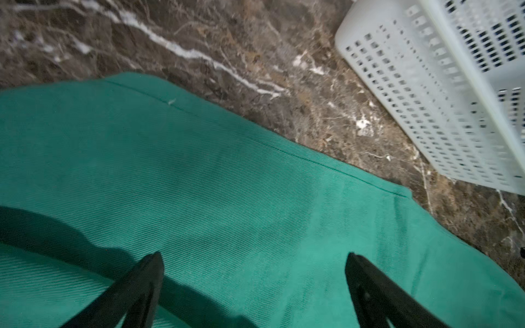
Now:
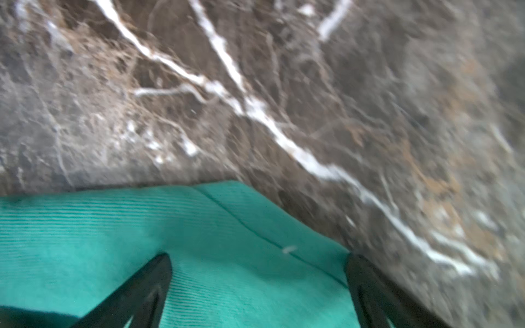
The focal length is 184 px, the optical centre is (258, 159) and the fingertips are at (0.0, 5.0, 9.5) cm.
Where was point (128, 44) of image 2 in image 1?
out of view
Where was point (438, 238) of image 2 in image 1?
[260, 81]
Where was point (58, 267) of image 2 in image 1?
out of view
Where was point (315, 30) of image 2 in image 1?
out of view
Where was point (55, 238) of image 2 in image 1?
out of view
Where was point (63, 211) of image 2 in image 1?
out of view
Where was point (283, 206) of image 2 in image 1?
[168, 78]
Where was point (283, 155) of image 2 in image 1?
[159, 47]
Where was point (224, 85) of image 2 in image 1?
[99, 2]
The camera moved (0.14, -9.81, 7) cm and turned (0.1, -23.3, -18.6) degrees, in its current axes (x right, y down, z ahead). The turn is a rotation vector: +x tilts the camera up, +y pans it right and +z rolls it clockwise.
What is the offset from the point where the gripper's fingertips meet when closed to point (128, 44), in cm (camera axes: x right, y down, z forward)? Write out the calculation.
In image 1: out of view, so can't triangulate
Estimated depth ~ 9.9 cm
Right of the camera ~ -7.1 cm
Down from the camera ~ -5.9 cm
Offset = (right, down, depth) - fingertips = (-7.1, -5.9, 9.9) - (0.0, 5.0, 9.5) = (-7.1, -10.9, 0.4) cm
Between the fingers? no
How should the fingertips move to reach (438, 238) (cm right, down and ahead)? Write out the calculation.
In image 1: (260, 81)
Lens distortion: small, but non-square pixels can throw off triangulation
Estimated depth ~ 9.9 cm
Right of the camera ~ 9.7 cm
Down from the camera ~ 4.0 cm
Offset = (right, down, depth) - fingertips = (9.7, 4.0, 9.9) - (0.0, 5.0, 9.5) = (9.7, -1.0, 0.4) cm
Between the fingers? no
